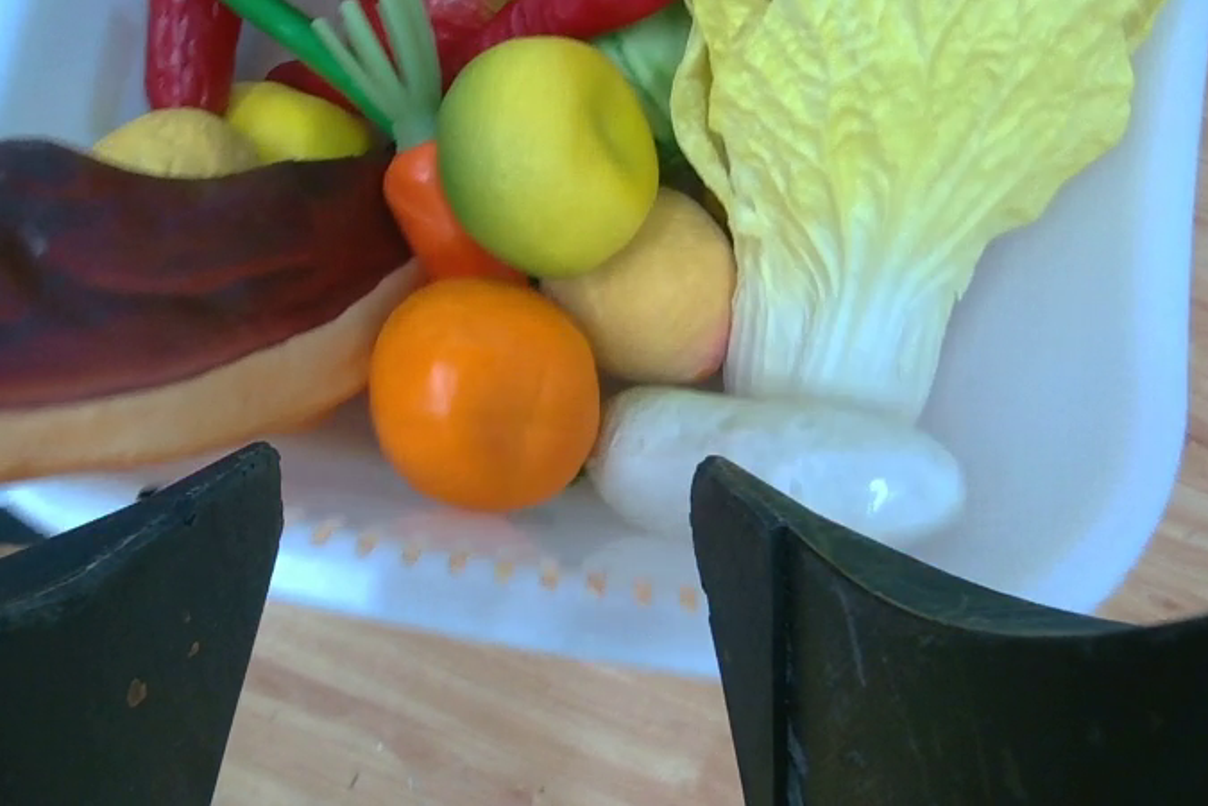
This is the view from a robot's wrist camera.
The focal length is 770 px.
Is the orange at (x=482, y=368) over 4 cm wide?
(A) Yes
(B) No
(A)
In the camera's frame, what displacement brings the carrot at (x=451, y=258) to where the orange at (x=482, y=368) is? Give left/right, up/down and forward/back.
(A) 1.2 cm to the right, 3.8 cm down and 2.9 cm back
(B) 1.2 cm to the right, 3.8 cm up and 2.9 cm back
(A)
